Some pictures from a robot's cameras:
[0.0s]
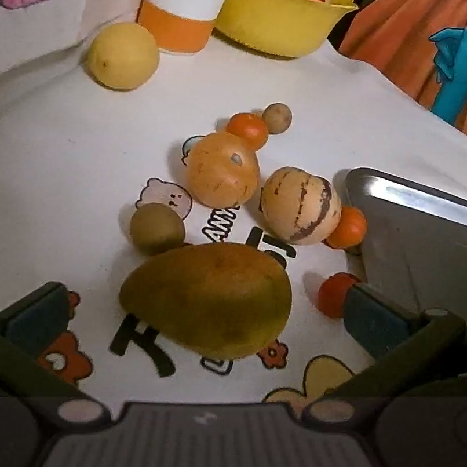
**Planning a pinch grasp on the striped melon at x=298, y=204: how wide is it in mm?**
About 52 mm

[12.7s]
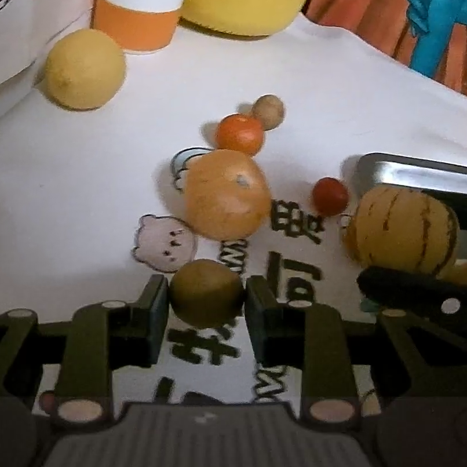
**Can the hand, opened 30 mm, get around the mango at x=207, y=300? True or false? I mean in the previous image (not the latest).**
False

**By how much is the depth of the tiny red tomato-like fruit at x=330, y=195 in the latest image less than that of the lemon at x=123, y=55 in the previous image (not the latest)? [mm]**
52 mm

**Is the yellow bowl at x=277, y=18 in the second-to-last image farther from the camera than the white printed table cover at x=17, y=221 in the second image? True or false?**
True

